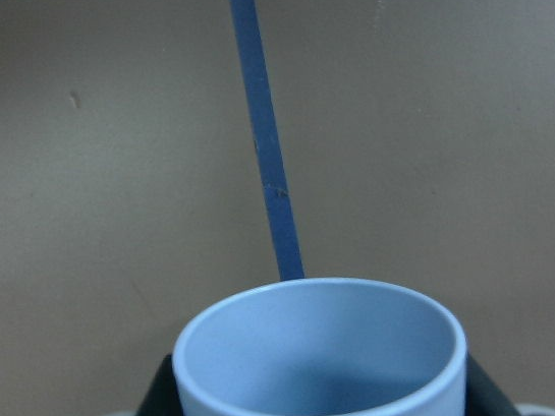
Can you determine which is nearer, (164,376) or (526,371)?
(164,376)

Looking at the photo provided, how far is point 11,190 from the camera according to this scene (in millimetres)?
188

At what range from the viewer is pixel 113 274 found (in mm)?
190

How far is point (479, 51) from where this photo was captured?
19.6 centimetres

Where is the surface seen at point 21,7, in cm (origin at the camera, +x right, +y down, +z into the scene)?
(-10.3, -8.0, 18.7)

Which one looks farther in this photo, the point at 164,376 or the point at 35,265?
the point at 35,265

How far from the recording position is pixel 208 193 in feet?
0.628

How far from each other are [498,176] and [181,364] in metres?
0.146

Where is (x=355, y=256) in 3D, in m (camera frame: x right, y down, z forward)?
(0.032, 0.020, 0.194)

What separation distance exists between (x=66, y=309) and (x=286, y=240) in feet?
0.302

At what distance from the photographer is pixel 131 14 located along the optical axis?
18.9cm

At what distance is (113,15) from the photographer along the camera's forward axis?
0.620ft

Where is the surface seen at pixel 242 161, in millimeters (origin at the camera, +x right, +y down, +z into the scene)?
(-14, -19, 192)

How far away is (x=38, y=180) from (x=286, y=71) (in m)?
0.109

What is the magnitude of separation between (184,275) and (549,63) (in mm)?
176

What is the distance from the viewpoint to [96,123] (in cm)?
18.9

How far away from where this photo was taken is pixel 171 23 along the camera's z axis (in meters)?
0.190

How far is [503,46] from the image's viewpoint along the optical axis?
197mm

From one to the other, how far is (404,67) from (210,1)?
0.277 feet

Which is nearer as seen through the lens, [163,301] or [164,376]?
[164,376]
